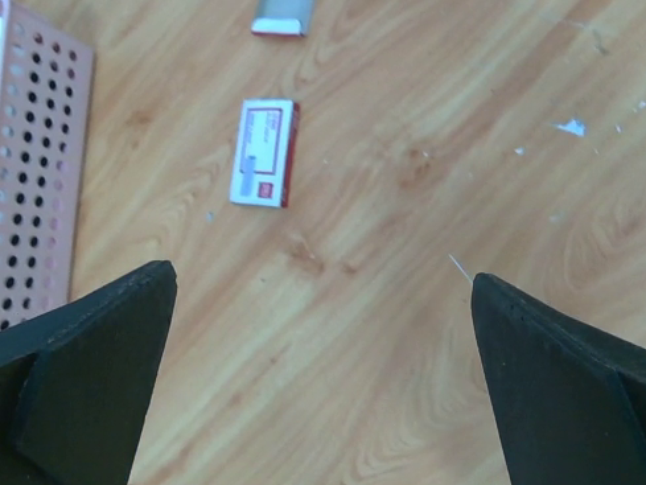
max dimension of the small white box at 268,119 - 3 in
distance from camera to the pink plastic basket at 19,280 - 14 in
estimated depth of the small white box at 268,119 - 13 in
